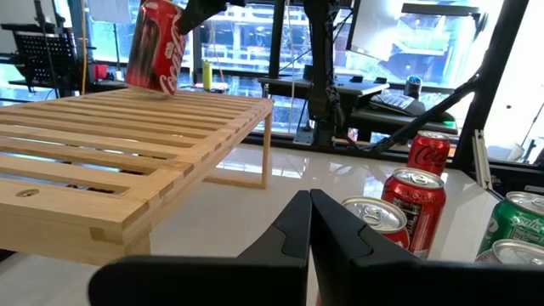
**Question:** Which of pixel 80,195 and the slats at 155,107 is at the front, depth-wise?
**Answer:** Pixel 80,195.

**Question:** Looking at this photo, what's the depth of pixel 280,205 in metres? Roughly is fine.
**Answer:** 0.47 m.

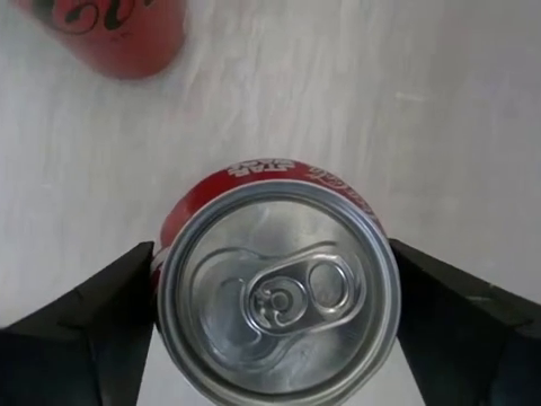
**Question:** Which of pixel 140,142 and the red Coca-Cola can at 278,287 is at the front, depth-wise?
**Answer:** The red Coca-Cola can at 278,287.

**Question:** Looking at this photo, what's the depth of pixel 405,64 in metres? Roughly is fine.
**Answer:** 0.21 m.

